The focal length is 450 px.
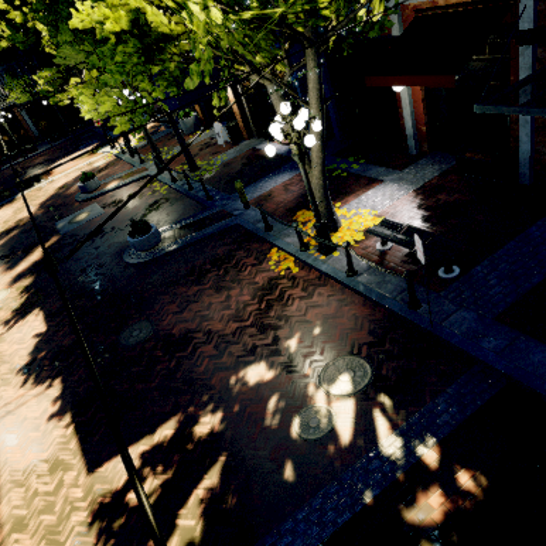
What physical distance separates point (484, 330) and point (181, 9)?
27.6ft

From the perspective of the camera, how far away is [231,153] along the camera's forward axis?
70.0 feet

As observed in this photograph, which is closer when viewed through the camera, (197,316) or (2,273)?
(197,316)

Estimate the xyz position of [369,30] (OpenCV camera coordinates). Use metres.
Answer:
(1.89, -4.60, 9.20)

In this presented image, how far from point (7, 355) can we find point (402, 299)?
36.2 ft

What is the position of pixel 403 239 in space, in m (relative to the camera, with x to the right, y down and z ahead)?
(2.90, -0.69, 9.99)

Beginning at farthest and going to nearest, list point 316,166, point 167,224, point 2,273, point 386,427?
point 2,273 → point 167,224 → point 316,166 → point 386,427

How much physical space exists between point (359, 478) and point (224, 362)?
4146 millimetres

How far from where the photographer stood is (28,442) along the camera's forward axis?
9.60 metres

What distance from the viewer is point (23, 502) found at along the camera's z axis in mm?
8208

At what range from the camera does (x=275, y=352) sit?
936 centimetres

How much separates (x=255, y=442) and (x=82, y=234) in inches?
579

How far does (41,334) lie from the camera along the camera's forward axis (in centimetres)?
1339

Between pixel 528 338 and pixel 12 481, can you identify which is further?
pixel 12 481

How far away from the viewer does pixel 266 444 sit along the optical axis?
7473 mm

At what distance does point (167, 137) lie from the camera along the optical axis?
2811cm

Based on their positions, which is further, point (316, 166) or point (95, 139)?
point (95, 139)

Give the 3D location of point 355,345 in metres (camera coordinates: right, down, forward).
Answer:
(1.64, 1.47, 8.74)

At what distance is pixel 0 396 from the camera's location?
11401 mm

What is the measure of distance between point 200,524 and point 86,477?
2.81m

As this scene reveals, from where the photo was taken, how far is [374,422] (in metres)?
7.14

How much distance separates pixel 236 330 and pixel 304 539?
5.26 m

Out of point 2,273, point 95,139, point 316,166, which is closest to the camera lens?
point 316,166
